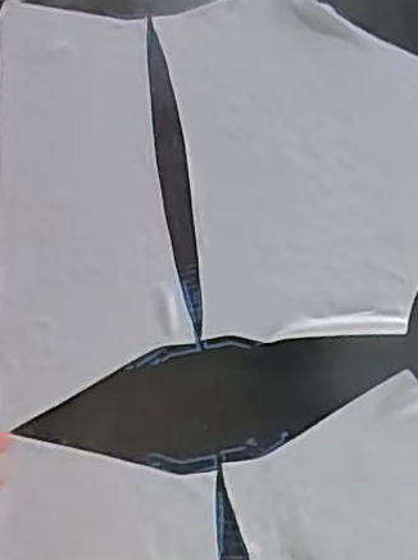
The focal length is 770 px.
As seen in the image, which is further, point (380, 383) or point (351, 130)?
point (351, 130)

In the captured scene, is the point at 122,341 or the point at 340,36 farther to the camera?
the point at 340,36

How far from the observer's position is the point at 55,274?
61.9cm

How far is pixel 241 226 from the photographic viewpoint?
2.122 ft

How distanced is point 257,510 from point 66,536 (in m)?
0.121

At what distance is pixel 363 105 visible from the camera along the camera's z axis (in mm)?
731

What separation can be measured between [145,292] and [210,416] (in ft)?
0.382

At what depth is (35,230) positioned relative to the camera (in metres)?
0.647

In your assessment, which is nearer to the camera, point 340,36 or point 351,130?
point 351,130

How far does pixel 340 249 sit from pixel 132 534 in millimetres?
271

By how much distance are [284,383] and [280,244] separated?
13.2 centimetres

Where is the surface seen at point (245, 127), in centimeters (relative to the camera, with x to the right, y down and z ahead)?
(3.5, -14.5, 72.6)

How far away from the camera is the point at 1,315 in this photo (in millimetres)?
599

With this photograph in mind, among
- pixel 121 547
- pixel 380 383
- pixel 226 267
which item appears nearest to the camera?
pixel 121 547

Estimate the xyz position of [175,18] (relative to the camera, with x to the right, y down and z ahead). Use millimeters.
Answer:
(-36, -281, 824)

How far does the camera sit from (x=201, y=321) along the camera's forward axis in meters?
0.597

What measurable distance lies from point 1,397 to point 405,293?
309mm

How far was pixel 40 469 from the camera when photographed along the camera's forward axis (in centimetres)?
53.1

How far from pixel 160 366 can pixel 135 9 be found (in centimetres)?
45.1

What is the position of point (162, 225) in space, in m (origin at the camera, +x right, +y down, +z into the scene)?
(-0.037, -0.045, 0.639)

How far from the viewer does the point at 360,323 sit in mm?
586

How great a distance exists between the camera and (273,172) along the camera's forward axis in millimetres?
678

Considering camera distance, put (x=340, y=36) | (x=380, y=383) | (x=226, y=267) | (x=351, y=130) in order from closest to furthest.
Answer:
(x=380, y=383) < (x=226, y=267) < (x=351, y=130) < (x=340, y=36)
